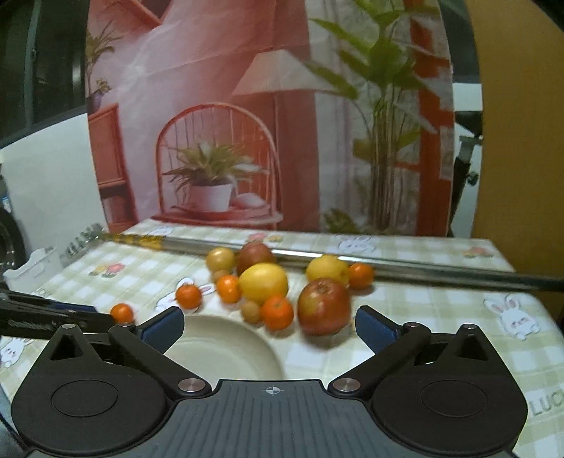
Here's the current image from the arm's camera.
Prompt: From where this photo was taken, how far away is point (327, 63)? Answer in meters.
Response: around 0.555 m

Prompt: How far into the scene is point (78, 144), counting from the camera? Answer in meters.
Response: around 1.061 m

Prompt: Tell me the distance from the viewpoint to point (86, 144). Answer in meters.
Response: around 1.081 m

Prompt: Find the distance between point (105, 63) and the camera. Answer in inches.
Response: around 25.8 in

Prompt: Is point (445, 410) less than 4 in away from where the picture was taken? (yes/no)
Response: yes

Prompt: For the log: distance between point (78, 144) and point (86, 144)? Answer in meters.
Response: around 0.052 m

